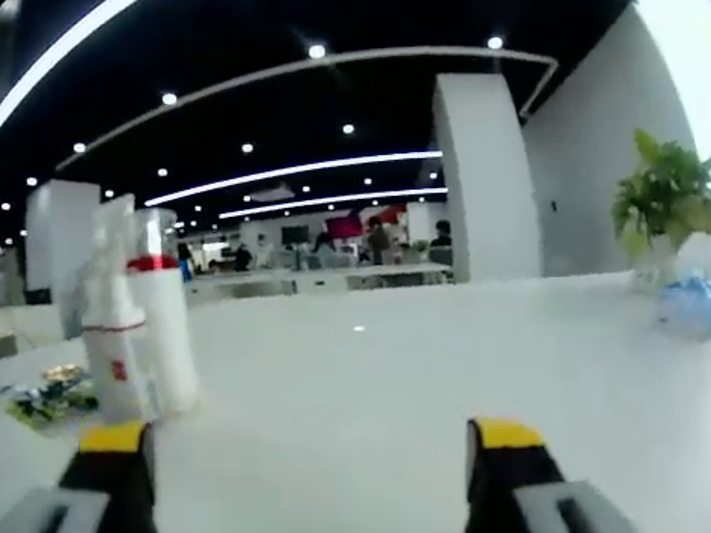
The camera sees the spot at (496,237) at a depth of 8 feet.
Relative to the camera, the spot at (500,262) sits at a depth of 8 feet.
In this photo, of the spot at (192,98) and the spot at (202,194), the more distant one is the spot at (202,194).
Of the spot at (494,181) and the spot at (359,478), the one with the larger depth is the spot at (494,181).
